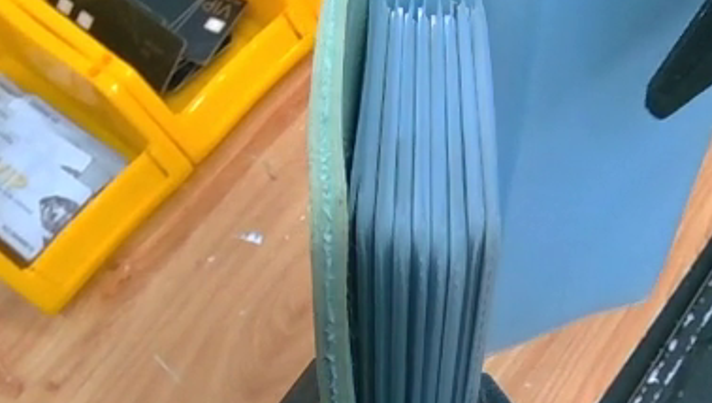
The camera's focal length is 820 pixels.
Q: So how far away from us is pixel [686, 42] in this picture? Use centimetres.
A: 12.5
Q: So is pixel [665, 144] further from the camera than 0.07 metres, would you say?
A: Yes.
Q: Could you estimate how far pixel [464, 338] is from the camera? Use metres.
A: 0.090
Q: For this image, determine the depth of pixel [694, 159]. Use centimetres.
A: 17.7
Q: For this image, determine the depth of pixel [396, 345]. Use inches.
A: 3.5
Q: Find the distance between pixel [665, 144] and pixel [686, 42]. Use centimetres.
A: 4.7
